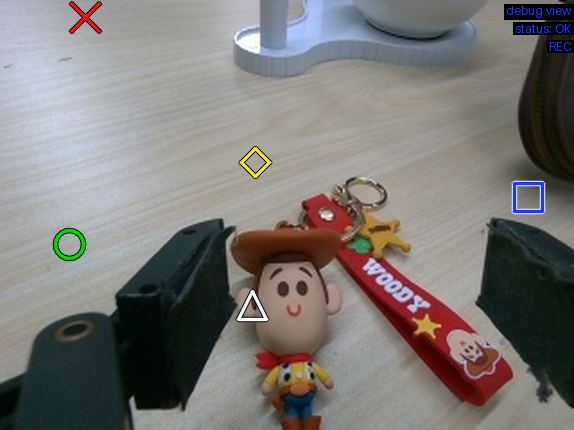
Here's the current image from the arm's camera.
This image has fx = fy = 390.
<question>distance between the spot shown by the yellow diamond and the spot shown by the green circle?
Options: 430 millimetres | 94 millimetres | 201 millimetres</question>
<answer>94 millimetres</answer>
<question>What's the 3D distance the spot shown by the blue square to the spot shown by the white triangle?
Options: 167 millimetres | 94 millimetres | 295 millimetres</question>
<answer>167 millimetres</answer>
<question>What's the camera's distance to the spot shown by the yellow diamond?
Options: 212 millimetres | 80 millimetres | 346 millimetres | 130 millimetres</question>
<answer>212 millimetres</answer>
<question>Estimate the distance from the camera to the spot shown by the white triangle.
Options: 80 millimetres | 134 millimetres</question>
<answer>134 millimetres</answer>
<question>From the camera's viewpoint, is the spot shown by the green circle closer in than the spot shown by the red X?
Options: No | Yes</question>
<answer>Yes</answer>
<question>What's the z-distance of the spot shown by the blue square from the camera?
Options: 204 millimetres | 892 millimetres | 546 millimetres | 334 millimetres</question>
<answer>204 millimetres</answer>
